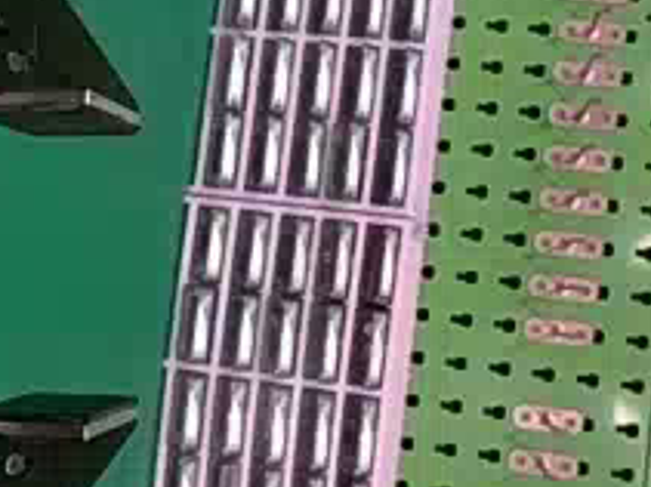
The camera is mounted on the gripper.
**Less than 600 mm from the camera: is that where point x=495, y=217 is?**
no

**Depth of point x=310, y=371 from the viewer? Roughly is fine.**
approximately 628 mm

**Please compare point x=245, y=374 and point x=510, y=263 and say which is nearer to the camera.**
point x=245, y=374

